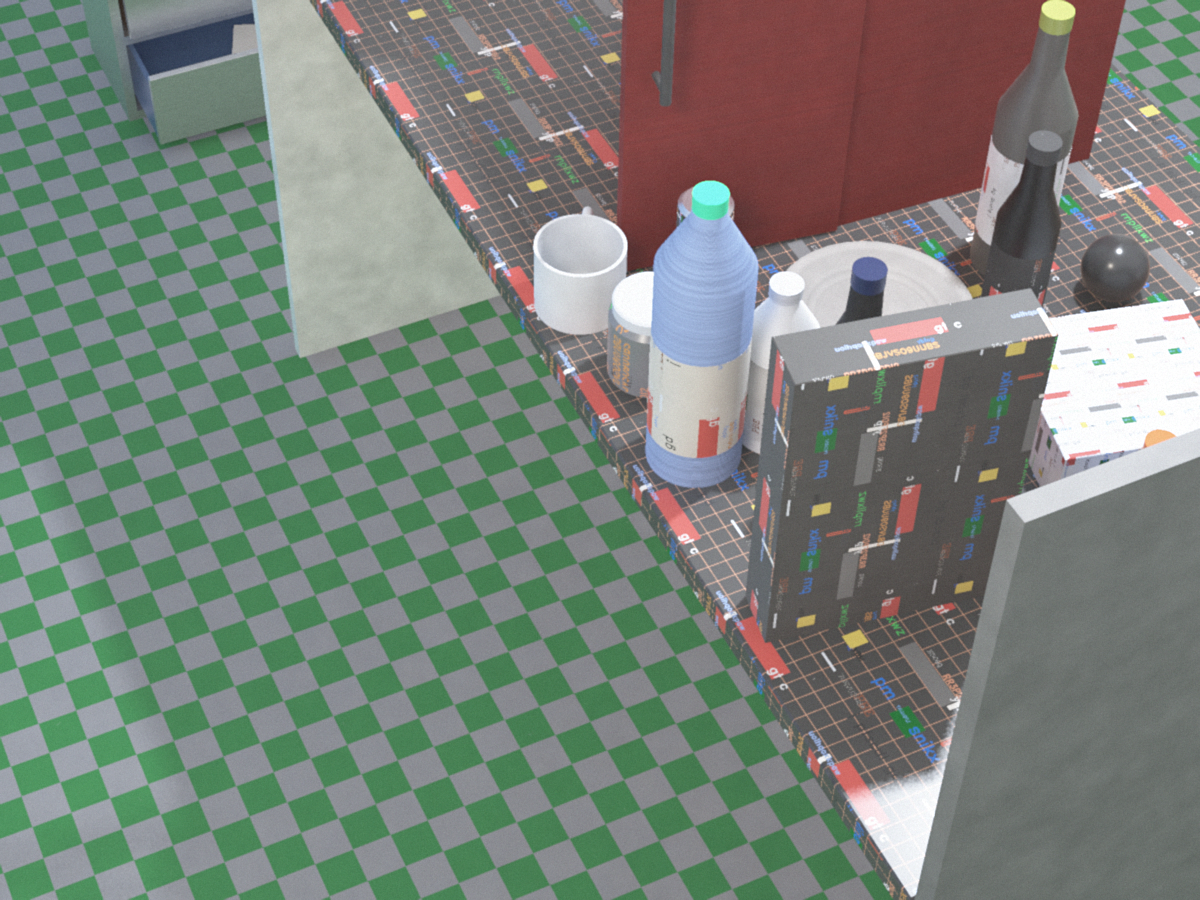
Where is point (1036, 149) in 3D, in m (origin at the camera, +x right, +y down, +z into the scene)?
(0.390, -0.268, 1.932)

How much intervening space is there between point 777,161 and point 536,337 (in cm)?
29.0

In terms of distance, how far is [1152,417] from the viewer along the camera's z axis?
1.930m

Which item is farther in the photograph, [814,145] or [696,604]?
[696,604]

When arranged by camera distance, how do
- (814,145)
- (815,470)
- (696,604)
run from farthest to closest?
(696,604) → (814,145) → (815,470)

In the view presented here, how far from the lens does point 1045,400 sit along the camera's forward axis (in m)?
1.942

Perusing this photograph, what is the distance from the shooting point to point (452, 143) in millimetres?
2287

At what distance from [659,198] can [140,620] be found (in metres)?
1.093

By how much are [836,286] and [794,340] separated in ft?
1.675

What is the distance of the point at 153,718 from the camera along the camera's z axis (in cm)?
272.5

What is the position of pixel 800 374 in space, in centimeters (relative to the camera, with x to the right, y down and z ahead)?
(15.0, -5.6, 161.7)

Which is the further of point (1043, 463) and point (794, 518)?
point (1043, 463)

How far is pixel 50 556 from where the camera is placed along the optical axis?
290.2 centimetres

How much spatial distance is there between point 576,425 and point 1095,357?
1204 mm

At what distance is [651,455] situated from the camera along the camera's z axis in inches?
77.33

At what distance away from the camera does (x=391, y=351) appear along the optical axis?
10.422 feet

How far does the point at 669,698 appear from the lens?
275.7 centimetres
